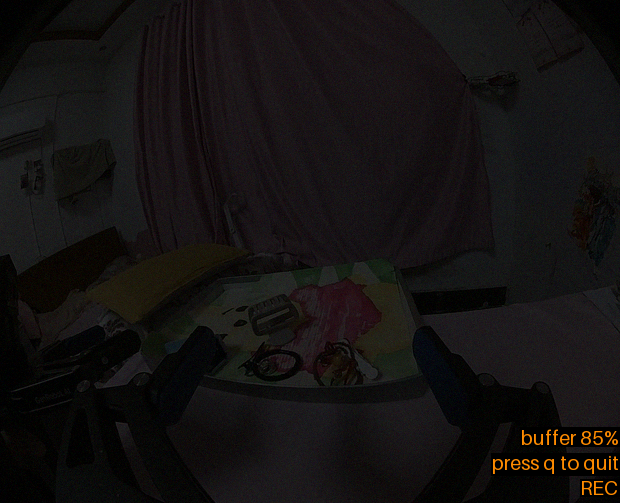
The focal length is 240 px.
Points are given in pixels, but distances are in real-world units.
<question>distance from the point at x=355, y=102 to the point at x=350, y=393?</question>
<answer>distance from the point at x=355, y=102 to the point at x=350, y=393 is roughly 1249 millimetres</answer>
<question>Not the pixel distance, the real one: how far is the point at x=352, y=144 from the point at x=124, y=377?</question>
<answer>In the real scene, the point at x=352, y=144 and the point at x=124, y=377 are separated by 1255 millimetres, point to point.</answer>
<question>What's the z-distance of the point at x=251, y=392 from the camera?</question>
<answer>The camera is separated from the point at x=251, y=392 by 207 millimetres.</answer>
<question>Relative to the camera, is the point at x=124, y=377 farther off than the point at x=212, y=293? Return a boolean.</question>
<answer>false</answer>
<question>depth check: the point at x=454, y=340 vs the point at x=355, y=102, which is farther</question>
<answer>Given the point at x=454, y=340 and the point at x=355, y=102, the farther one from the lens is the point at x=355, y=102.</answer>
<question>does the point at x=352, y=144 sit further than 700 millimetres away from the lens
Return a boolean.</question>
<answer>true</answer>
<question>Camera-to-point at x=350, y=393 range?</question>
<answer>The range from the camera to the point at x=350, y=393 is 181 millimetres.</answer>
